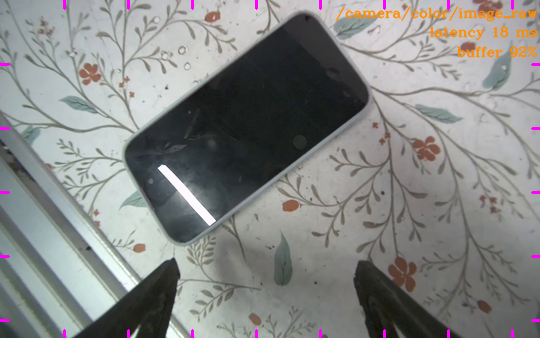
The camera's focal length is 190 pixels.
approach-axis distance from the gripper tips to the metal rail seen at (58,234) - 3.5 cm.
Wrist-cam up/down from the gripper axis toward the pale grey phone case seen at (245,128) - Up.
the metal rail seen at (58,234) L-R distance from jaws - Left 14.3 cm.
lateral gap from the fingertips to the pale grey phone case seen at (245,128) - Left 1.3 cm.
